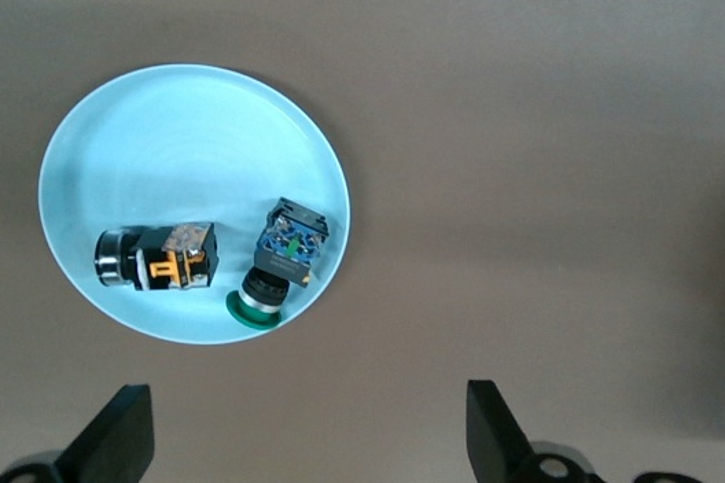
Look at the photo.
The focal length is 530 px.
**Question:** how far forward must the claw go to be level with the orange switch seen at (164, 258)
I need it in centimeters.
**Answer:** 15.1 centimeters

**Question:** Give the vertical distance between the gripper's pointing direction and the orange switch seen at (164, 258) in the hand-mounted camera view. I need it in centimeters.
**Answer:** Up: 0.9 centimeters

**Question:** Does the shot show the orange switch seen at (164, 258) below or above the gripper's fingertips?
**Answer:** Above

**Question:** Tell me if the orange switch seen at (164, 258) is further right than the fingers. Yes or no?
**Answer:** No

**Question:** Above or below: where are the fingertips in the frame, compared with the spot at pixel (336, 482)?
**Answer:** Above

